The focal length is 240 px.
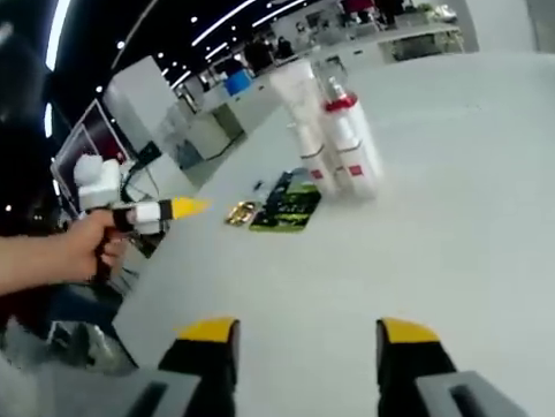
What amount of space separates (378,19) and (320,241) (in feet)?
14.638

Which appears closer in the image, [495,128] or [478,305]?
[478,305]

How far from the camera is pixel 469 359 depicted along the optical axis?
111 millimetres

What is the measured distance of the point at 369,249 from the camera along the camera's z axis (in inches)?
9.72

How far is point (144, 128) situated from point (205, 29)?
255.3 centimetres

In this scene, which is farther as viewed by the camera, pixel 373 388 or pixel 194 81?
pixel 194 81

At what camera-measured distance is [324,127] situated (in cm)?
27.8

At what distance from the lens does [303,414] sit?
0.491 feet

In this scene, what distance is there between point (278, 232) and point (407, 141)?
0.262 meters

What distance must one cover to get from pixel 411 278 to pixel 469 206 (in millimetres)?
112

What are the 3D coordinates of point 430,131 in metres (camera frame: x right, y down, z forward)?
(0.258, -0.135, 0.339)

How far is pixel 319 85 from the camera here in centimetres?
26.0

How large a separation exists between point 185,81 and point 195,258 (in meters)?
5.419

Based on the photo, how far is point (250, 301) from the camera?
0.281m

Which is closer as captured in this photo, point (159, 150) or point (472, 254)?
point (472, 254)

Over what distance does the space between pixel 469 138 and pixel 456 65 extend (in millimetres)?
520

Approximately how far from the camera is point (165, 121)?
3.937 meters

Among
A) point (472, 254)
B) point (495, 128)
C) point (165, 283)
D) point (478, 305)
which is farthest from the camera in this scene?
point (165, 283)

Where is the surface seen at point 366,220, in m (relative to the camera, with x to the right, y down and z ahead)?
(0.108, 0.014, 0.279)

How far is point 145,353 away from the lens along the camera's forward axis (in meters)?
0.301

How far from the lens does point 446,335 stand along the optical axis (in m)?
0.138

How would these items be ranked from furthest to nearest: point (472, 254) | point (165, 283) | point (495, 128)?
point (165, 283) > point (495, 128) > point (472, 254)

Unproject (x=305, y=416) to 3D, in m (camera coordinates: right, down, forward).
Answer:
(0.018, 0.177, 0.147)
